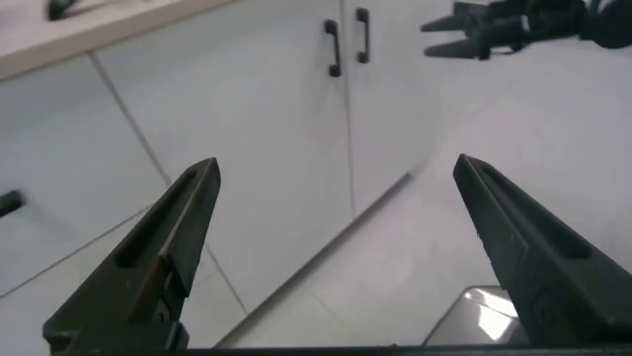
| camera proximity the spot at pixel (391, 303) vs the spot at pixel (24, 121) | spot at pixel (24, 121) |
| farther of the spot at pixel (299, 184) and the spot at pixel (285, 55) | spot at pixel (299, 184) |
| depth at the spot at pixel (337, 56) (millimeters) | 605 |
| estimated depth of the spot at pixel (518, 214) (millimeters) | 93 |
